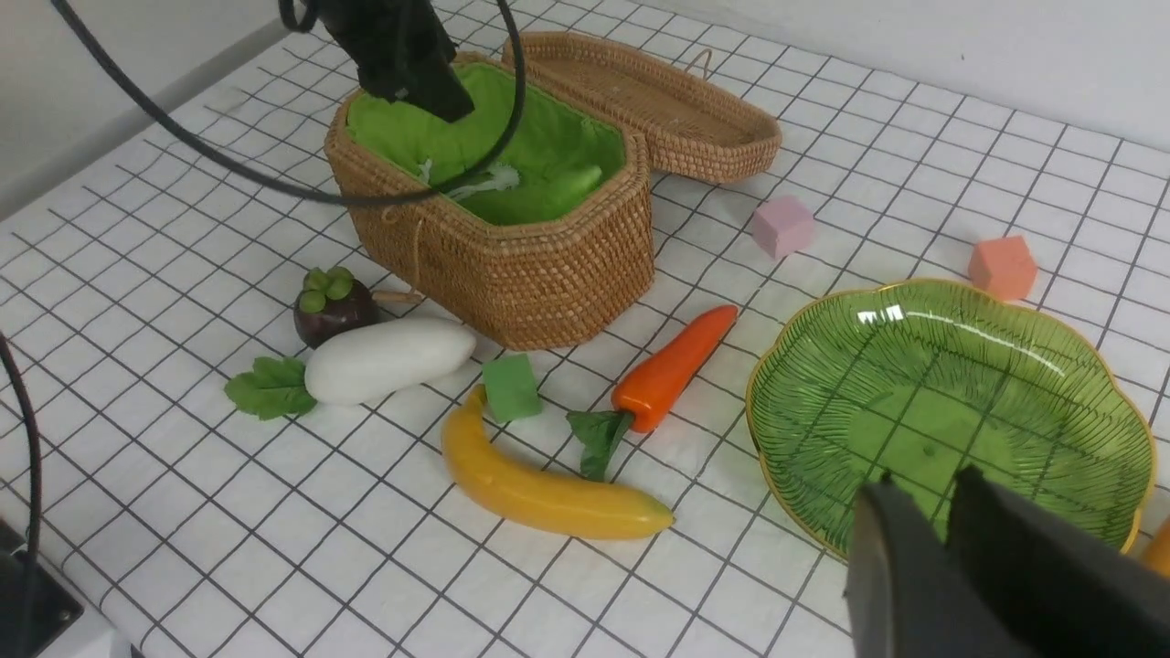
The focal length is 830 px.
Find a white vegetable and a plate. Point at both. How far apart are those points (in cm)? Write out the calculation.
White vegetable: at (384, 357), depth ~ 62.0 cm
Plate: at (920, 380), depth ~ 61.2 cm
Offset across the image ~ 39.7 cm
Depth offset = 62.0 - 61.2 = 0.8 cm
Straight-line distance = sqrt(offset across the image**2 + depth offset**2) = sqrt(39.7**2 + 0.8**2) = 39.7 cm
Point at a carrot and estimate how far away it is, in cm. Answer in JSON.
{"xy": [643, 398], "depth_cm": 58.3}
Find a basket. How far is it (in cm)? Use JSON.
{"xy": [599, 71], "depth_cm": 84.0}
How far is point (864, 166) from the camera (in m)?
0.768
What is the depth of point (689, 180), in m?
0.778
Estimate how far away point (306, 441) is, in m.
0.626
